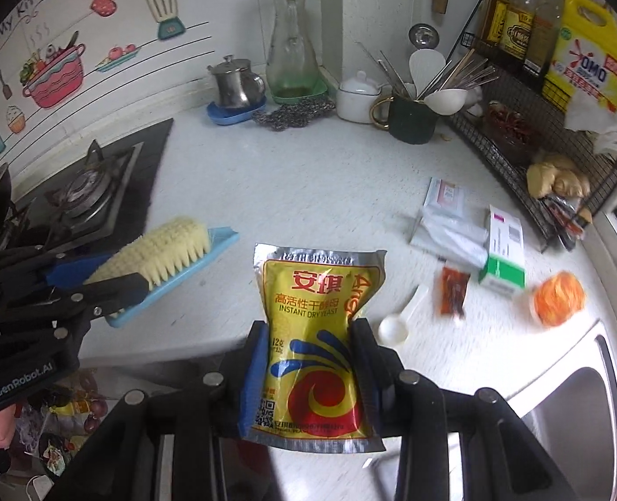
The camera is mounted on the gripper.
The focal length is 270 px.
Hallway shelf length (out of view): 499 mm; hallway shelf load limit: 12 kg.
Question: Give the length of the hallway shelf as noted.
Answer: 499 mm

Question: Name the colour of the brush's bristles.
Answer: Cream

Question: distance from camera to the small red sachet at (453,292) in inches? Digits only.
Answer: 10.7

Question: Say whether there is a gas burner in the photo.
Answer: Yes, there is a gas burner on the left.

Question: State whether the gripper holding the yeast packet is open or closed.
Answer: It is closed on the packet.

Question: What's the range from the camera to the yellow yeast packet at (315,341) in inches? Digits only.
Answer: 4.3

